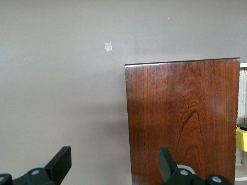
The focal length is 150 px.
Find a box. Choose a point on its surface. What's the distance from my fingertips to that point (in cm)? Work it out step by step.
Where the fingertips would meet: pixel (115, 150), depth ≈ 16.4 cm
Box: pixel (181, 120), depth ≈ 35.1 cm
Forward = object depth − fingertip depth = 35.1 − 16.4 = 18.7 cm
Right of the fingertips ≈ 14.3 cm
Down from the fingertips ≈ -0.1 cm
Straight-line distance = √(forward² + right² + down²) = √(18.7² + 14.3² + (-0.1)²) = 23.5 cm
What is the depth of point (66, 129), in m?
0.58
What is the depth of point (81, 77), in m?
0.55
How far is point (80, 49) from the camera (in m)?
0.53
